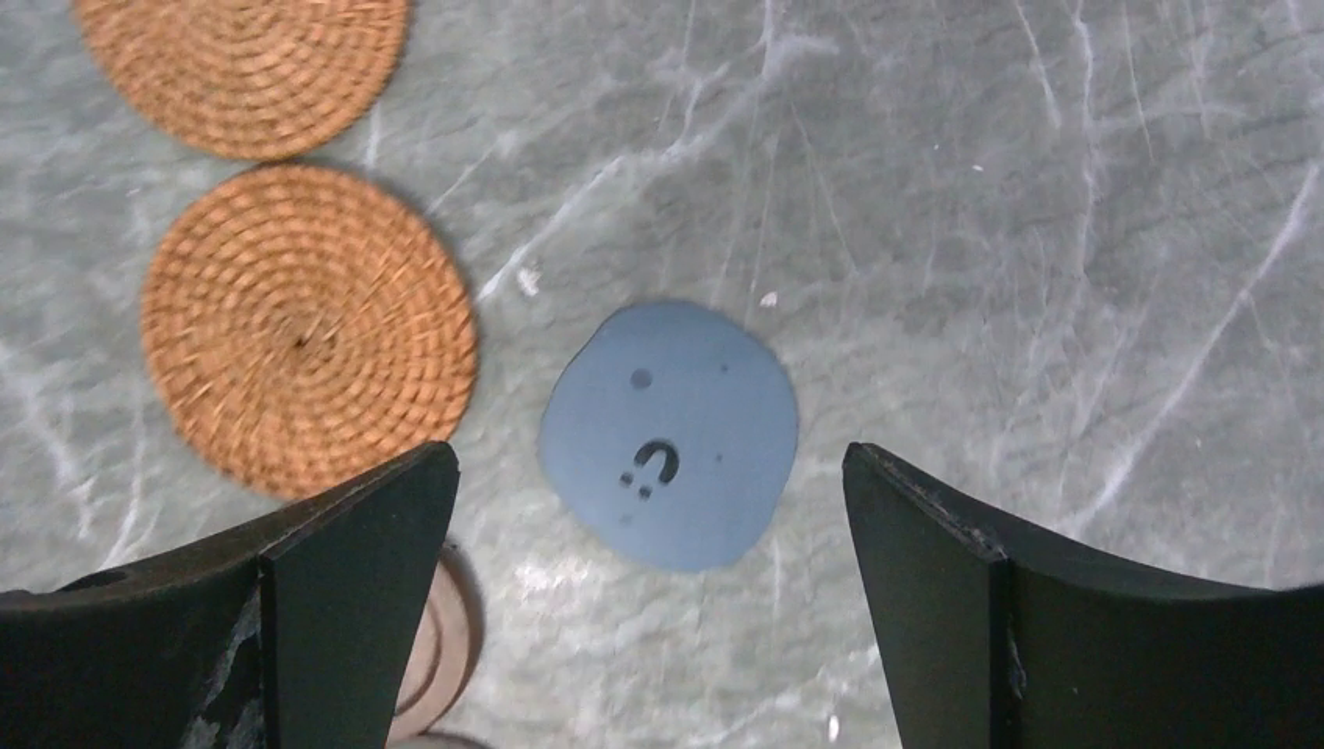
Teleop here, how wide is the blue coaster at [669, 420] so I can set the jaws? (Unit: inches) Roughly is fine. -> 3 inches
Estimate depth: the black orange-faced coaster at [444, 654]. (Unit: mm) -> 229 millimetres
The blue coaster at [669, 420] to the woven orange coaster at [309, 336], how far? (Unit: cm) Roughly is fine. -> 12 centimetres
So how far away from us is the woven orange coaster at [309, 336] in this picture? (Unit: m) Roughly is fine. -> 0.21 metres
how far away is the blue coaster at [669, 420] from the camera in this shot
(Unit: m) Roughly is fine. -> 0.22 metres
